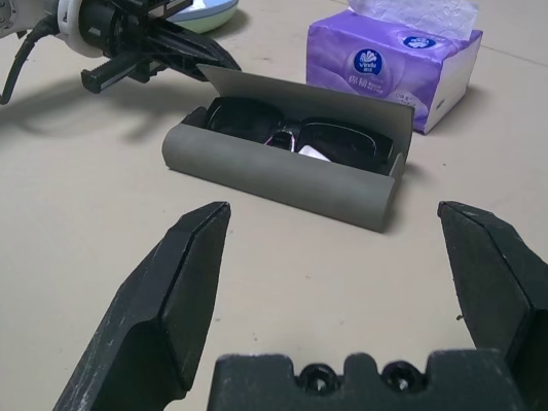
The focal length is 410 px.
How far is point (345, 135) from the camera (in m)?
0.278
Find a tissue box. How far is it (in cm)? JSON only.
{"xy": [360, 54], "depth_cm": 32.8}
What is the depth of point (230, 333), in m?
0.190
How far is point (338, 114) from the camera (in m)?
0.281
